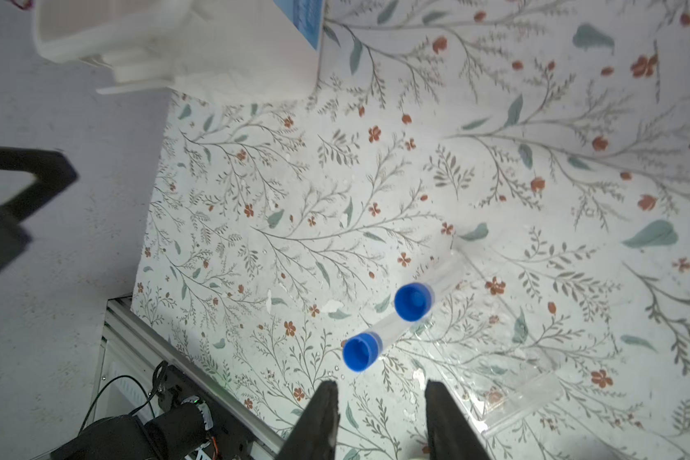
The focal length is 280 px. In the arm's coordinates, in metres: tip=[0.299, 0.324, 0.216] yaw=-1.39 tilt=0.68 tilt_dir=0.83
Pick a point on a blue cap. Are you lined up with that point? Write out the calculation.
Blue cap: pixel (413, 295)
Going straight down, the gripper lands at: (464, 305)
Error right in the image ≈ 0.002 m
Error up in the image ≈ 0.029 m
Image right, in the arm's axes = (cos(yaw), sin(yaw)) = (cos(-1.39), sin(-1.39)) = (0.180, -0.984)
Image up, in the arm's axes = (-sin(yaw), cos(yaw)) = (0.984, 0.180)
Move = error right × image right + error up × image up = 0.002 × (0.180, -0.984) + 0.029 × (0.984, 0.180) = (0.029, 0.003) m
Target = tip + move = (0.299, 0.324) + (0.029, 0.003) = (0.328, 0.327) m
Distance to move = √(0.029² + 0.003²) = 0.029 m
Lined up (within 0.02 m)? 0.029 ≥ 0.02, so no
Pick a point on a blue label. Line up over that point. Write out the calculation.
Blue label: pixel (309, 23)
Going straight down, the gripper lands at: (464, 305)
Error right in the image ≈ -0.155 m
Error up in the image ≈ 0.287 m
Image right, in the arm's axes = (cos(yaw), sin(yaw)) = (cos(-1.39), sin(-1.39)) = (0.180, -0.984)
Image up, in the arm's axes = (-sin(yaw), cos(yaw)) = (0.984, 0.180)
Move = error right × image right + error up × image up = -0.155 × (0.180, -0.984) + 0.287 × (0.984, 0.180) = (0.255, 0.204) m
Target = tip + move = (0.299, 0.324) + (0.255, 0.204) = (0.554, 0.528) m
Distance to move = √(0.255² + 0.204²) = 0.327 m
Lined up before the move (within 0.02 m)? 0.327 ≥ 0.02, so no
